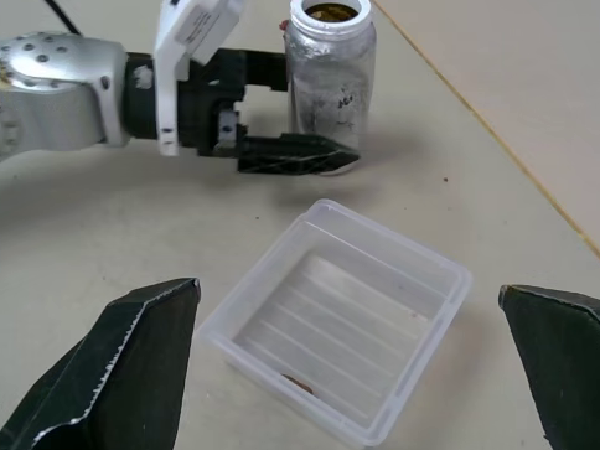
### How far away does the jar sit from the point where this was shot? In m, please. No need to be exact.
~0.29 metres

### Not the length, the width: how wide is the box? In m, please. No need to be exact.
~0.11 metres

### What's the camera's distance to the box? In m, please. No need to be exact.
~0.28 metres

